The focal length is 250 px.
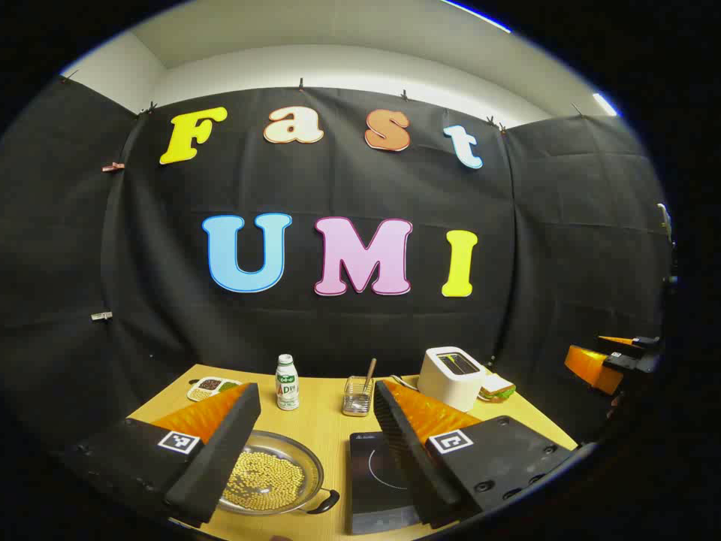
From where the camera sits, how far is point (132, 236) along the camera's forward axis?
64.7 cm

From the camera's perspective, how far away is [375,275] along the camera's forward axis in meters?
0.879

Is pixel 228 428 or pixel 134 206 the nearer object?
pixel 228 428

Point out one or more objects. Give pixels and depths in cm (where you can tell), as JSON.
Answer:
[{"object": "small white bottle", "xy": [287, 383], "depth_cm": 55.0}, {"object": "induction cooktop", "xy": [378, 473]}, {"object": "wire holder", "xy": [357, 397]}, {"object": "divided dish", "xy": [209, 388], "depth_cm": 55.8}, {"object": "wooden table", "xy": [317, 424], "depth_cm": 51.0}]

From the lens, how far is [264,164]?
2.564 ft

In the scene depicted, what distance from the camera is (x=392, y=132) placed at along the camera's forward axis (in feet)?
2.913

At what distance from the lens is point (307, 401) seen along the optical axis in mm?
624

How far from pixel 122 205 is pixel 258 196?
672 mm

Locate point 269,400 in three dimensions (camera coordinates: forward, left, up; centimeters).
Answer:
(60.0, 26.1, -45.6)

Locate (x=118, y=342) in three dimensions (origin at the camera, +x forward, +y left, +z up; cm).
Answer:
(57.4, 99.7, -35.2)

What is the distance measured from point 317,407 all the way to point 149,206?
42.00 inches

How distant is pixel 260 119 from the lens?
76.4cm

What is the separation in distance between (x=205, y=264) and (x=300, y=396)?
622 millimetres

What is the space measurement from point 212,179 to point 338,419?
103.1 cm

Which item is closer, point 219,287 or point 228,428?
point 228,428

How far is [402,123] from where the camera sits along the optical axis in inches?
35.49

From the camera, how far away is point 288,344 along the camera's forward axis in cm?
82.5
